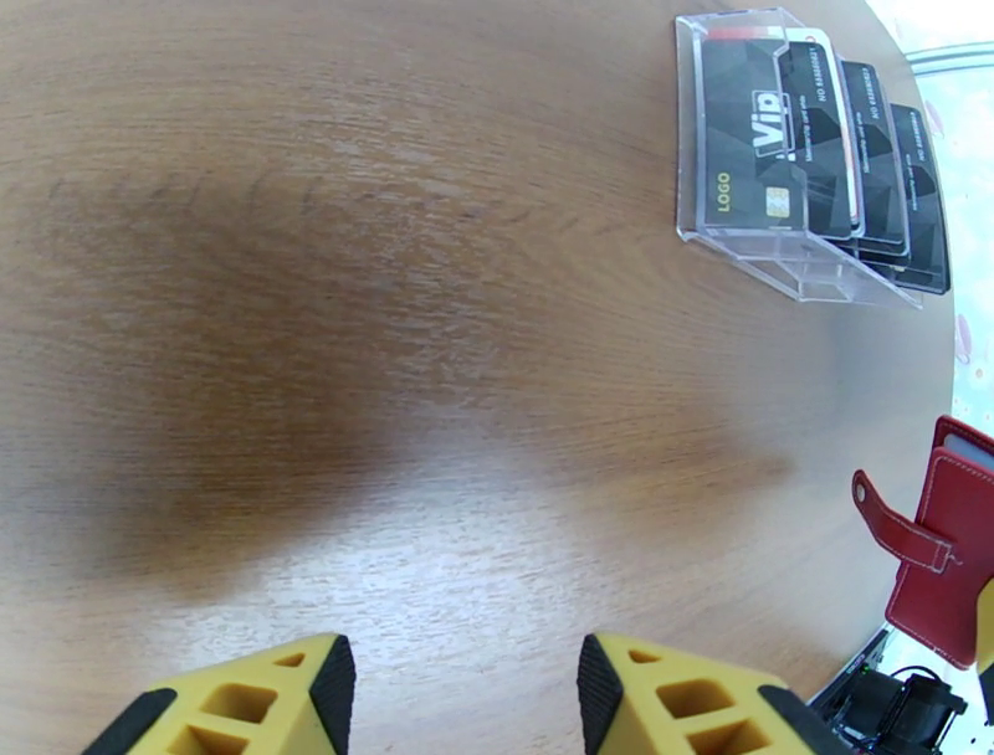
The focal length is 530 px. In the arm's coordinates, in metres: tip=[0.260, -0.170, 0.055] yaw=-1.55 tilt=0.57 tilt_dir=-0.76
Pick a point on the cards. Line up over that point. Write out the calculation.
Cards: at (808, 148)
Spot straight below the gripper: (410, 559)
Error right in the image ≈ 0.129 m
Error up in the image ≈ 0.130 m
Image right, in the arm's axes = (cos(yaw), sin(yaw)) = (cos(-1.55), sin(-1.55)) = (0.021, -1.000)
Image up, in the arm's axes = (-sin(yaw), cos(yaw)) = (1.000, 0.021)
Move = error right × image right + error up × image up = 0.129 × (0.021, -1.000) + 0.130 × (1.000, 0.021) = (0.133, -0.126) m
Target = tip + move = (0.260, -0.170) + (0.133, -0.126) = (0.393, -0.296) m
Length of the move = √(0.133² + (-0.126)²) = 0.183 m
Lined up before moving (within 0.02 m)? 0.183 ≥ 0.02, so no
